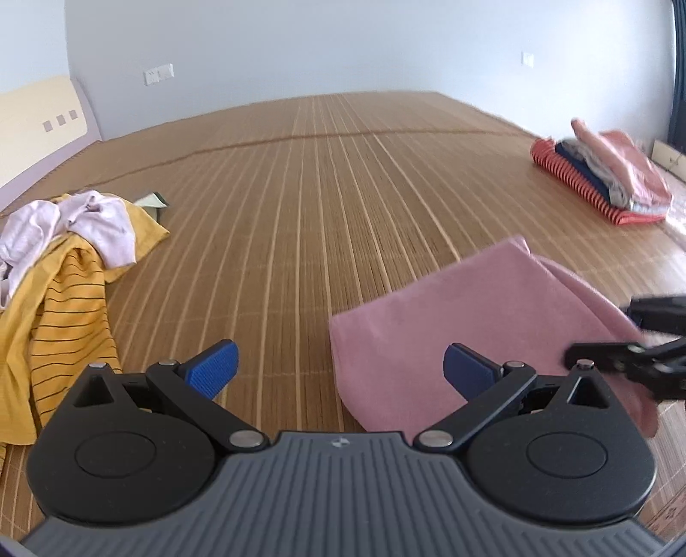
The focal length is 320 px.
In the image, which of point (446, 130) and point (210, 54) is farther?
point (210, 54)

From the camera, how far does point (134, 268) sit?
342mm

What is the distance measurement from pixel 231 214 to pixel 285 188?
102 millimetres

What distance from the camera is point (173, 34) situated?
110.3 cm

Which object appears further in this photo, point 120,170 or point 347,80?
point 347,80

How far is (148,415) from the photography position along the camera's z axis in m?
0.060

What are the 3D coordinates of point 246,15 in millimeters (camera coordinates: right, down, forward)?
(-462, -1226, 1126)

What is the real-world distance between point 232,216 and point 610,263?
513 millimetres

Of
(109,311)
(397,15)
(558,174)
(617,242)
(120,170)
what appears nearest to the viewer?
(109,311)

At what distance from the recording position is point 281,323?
0.884 ft

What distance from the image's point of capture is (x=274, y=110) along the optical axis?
1081mm

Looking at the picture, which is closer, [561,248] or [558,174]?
[561,248]

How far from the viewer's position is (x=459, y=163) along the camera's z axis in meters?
0.554

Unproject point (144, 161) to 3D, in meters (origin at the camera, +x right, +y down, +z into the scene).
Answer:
(-0.558, -0.306, 0.741)

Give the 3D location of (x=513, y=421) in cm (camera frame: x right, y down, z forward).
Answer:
(3.9, 3.5, 6.1)

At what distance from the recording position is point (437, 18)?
4.038 ft

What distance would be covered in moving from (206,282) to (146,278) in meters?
0.087

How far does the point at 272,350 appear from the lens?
0.248 meters

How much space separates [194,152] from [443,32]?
142.4 centimetres

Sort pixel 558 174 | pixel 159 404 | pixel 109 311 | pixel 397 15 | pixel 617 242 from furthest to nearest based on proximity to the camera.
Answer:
pixel 397 15
pixel 558 174
pixel 617 242
pixel 109 311
pixel 159 404

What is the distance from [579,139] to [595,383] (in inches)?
23.03

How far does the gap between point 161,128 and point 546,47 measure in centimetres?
218.5

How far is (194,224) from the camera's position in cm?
41.5
